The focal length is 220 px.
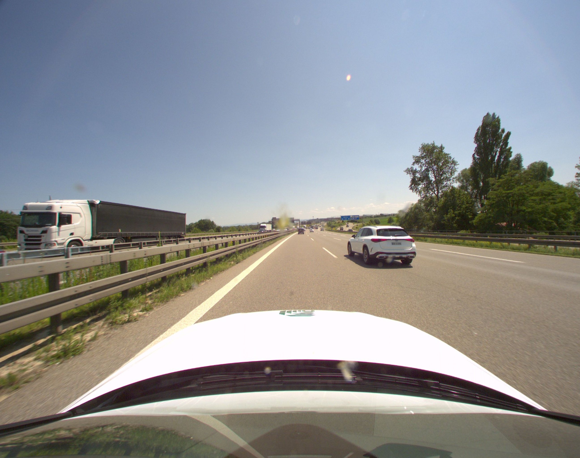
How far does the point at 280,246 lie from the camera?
1925 cm

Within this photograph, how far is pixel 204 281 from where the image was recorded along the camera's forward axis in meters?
6.50

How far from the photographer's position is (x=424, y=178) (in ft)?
207

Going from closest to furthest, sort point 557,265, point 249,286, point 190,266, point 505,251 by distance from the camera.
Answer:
1. point 249,286
2. point 190,266
3. point 557,265
4. point 505,251

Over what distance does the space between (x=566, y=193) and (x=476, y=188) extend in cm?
2020

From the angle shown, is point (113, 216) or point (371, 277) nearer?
point (371, 277)

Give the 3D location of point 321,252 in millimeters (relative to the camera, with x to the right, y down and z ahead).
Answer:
(1825, 1610, 14429)

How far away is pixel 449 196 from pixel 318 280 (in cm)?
6007

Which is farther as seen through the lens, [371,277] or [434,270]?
[434,270]

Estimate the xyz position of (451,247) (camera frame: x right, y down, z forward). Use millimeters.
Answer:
(12383, 1547, 17049)

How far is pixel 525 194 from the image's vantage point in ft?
110

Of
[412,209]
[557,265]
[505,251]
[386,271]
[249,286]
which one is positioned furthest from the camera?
[412,209]

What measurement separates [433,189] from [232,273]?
7470cm

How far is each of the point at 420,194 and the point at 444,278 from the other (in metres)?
73.9

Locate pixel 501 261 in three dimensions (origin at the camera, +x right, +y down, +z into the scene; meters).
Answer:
(9.31, 1.50, 9.75)

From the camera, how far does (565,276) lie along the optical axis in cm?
659

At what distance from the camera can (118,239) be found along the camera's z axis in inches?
753

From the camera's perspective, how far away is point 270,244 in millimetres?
22183

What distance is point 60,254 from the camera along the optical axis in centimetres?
572

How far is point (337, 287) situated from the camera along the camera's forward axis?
18.5 feet

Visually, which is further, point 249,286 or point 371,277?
point 371,277

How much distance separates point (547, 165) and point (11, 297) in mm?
90979

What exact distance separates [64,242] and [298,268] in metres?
18.2
